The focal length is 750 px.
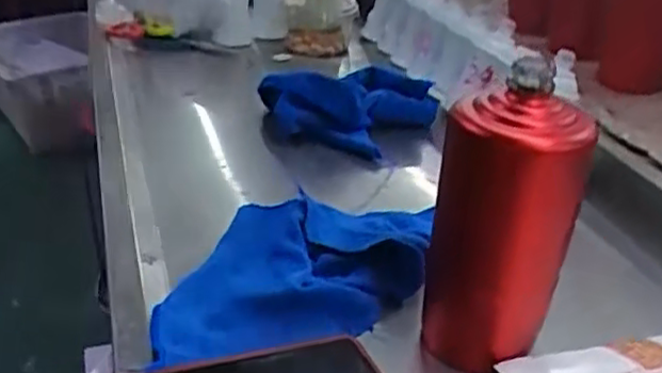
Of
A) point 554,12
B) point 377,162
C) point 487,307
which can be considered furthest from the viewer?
point 554,12

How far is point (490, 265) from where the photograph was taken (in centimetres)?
45.4

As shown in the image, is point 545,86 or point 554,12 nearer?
point 545,86

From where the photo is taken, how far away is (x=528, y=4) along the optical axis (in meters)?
1.13

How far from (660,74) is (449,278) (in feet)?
1.97

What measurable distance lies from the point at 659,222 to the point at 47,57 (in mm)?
2146

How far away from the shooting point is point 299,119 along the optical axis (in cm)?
76.9

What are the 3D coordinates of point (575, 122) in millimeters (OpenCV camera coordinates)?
(141, -37, 437)

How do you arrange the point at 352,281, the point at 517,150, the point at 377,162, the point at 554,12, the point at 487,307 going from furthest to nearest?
the point at 554,12 → the point at 377,162 → the point at 352,281 → the point at 487,307 → the point at 517,150

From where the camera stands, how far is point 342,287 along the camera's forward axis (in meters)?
0.52

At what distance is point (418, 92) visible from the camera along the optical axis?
0.86 metres

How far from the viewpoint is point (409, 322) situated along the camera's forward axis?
1.743 ft

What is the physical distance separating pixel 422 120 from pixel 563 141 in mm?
458

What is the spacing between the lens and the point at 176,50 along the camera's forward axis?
3.632 feet

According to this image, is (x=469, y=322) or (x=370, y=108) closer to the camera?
(x=469, y=322)

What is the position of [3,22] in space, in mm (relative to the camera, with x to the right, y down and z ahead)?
(-1121, -560, 2537)

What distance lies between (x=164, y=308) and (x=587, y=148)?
0.974ft

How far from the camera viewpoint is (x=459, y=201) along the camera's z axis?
1.426 ft

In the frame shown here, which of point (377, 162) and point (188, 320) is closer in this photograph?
point (188, 320)

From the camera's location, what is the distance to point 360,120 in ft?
2.77

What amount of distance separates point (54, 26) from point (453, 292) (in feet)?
6.83

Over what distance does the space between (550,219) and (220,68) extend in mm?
801

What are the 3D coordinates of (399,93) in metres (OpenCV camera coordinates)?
(0.077, -0.106, 0.855)
